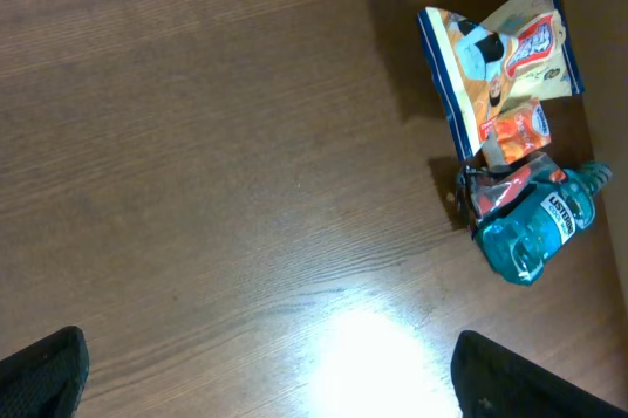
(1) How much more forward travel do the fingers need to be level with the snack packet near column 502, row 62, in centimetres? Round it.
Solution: 28 centimetres
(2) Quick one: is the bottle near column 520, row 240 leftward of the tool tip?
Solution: no
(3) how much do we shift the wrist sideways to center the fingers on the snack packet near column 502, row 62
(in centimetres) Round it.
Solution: right by 20 centimetres
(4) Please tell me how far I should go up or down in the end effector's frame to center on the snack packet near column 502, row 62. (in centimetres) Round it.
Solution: up by 5 centimetres
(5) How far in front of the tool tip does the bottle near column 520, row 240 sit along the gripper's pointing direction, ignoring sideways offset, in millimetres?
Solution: 275 millimetres
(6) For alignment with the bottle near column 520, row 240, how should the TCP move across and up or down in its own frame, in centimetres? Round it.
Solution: right by 26 centimetres, down by 12 centimetres
